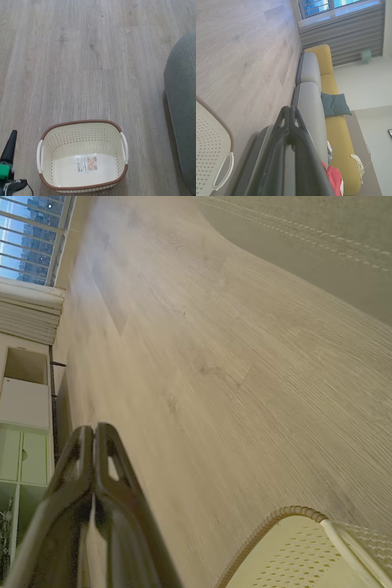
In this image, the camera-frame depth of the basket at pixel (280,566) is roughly 55.1 centimetres.
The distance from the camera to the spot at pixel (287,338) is 74.9 centimetres.
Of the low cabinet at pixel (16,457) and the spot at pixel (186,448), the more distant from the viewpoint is the low cabinet at pixel (16,457).
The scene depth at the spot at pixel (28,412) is 195.2 centimetres.
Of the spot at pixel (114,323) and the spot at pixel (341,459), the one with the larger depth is the spot at pixel (114,323).
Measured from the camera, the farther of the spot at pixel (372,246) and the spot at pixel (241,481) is the spot at pixel (241,481).
